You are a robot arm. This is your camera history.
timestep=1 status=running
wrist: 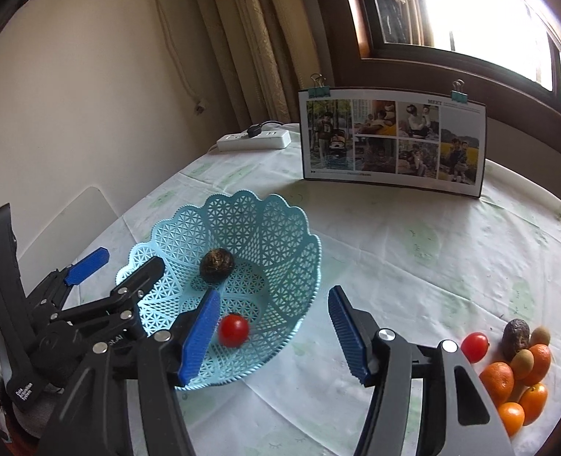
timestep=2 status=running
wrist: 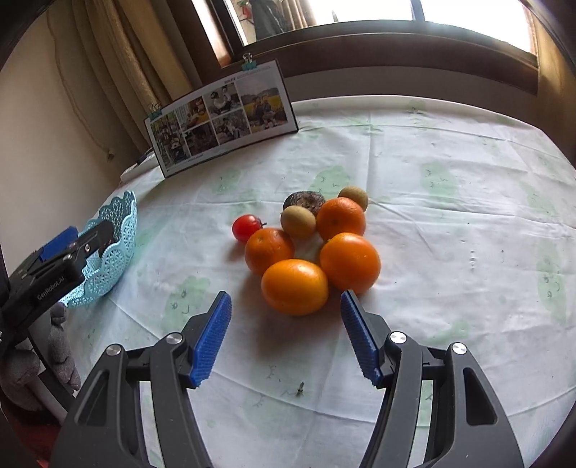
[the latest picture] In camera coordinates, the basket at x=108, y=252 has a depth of 7.3in.
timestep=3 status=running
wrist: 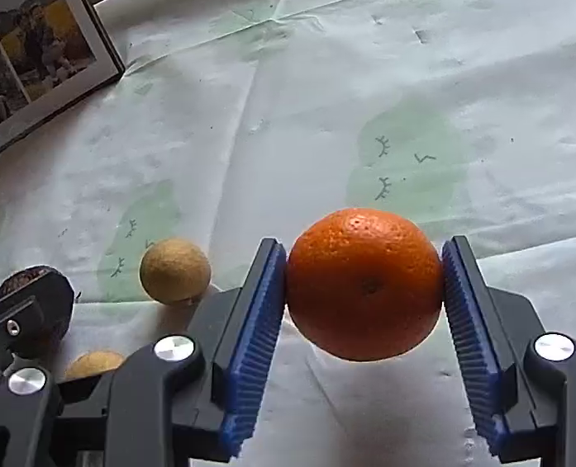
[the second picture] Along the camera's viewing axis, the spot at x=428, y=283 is 5.2in out.
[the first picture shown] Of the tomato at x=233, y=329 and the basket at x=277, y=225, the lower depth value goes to the tomato.
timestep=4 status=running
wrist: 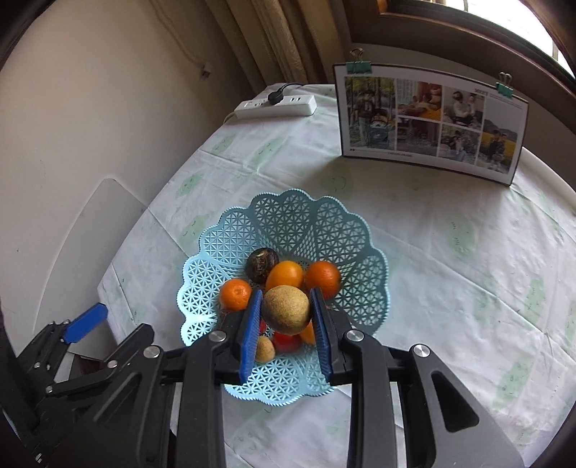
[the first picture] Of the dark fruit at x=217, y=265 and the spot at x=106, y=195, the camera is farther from the spot at x=106, y=195.
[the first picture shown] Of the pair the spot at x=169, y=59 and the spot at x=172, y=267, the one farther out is the spot at x=169, y=59.
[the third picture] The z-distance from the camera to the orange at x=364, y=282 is 4.5in.
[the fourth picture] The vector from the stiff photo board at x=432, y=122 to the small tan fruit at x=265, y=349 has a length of 13.5in.
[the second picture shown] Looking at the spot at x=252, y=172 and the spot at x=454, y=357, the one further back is the spot at x=252, y=172.
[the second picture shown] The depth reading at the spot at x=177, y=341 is 2.8in.
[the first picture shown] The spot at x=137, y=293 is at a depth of 4.8in.
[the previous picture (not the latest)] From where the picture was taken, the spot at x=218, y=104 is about 10.6in away.
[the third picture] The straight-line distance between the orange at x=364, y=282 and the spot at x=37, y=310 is 5.2in.
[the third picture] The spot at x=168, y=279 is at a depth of 7.1in.
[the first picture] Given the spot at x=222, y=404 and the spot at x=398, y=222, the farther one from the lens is the spot at x=398, y=222.
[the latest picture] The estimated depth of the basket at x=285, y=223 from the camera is 10.4in.
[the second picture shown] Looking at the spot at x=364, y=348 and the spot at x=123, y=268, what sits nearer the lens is the spot at x=364, y=348.
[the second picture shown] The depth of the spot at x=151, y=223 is 12.0in.
